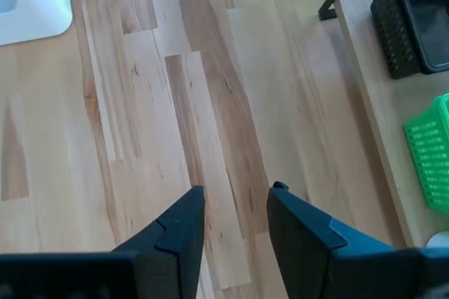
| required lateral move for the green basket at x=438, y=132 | right |
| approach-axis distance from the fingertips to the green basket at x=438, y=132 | 12.9 centimetres |
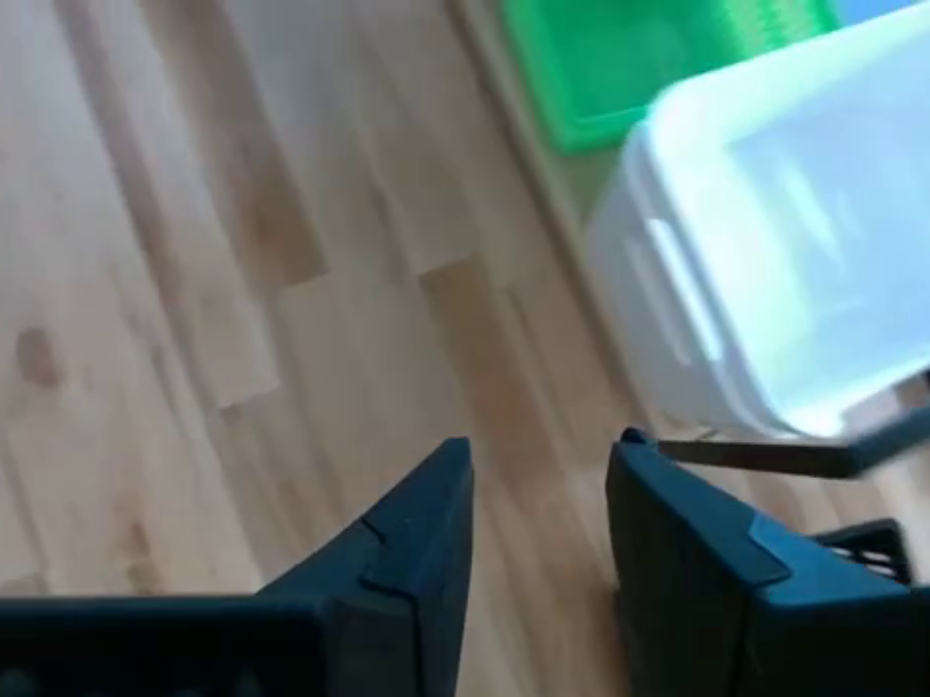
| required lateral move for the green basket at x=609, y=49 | right |
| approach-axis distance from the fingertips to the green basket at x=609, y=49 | 32.8 centimetres |
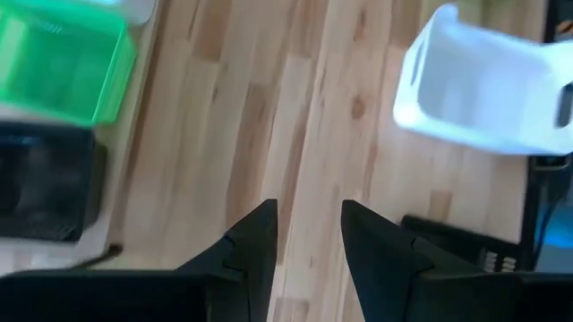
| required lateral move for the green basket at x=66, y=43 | left |
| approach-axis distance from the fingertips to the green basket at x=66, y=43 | 27.7 centimetres |
